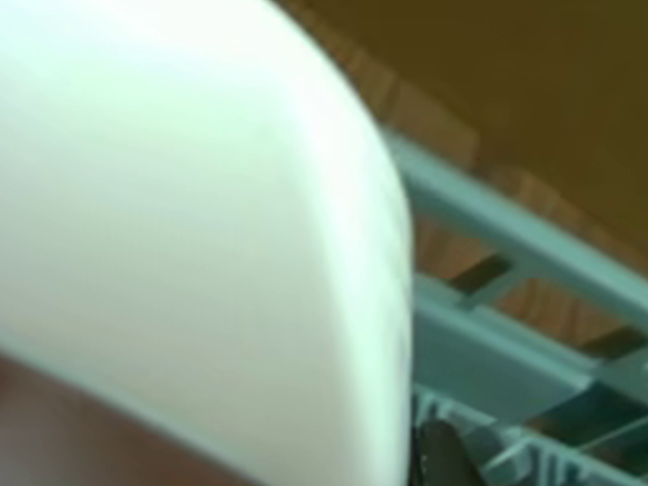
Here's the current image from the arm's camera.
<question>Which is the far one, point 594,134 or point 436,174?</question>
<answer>point 594,134</answer>
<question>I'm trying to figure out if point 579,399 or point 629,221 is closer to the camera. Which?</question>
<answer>point 579,399</answer>
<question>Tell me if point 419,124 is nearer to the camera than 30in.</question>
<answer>yes</answer>
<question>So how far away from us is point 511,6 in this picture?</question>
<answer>12.4in</answer>
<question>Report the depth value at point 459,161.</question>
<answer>14.2in</answer>
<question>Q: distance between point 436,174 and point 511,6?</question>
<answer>5.5in</answer>
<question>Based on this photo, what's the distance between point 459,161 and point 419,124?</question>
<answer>1.0in</answer>
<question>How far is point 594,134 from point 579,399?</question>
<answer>5.2in</answer>
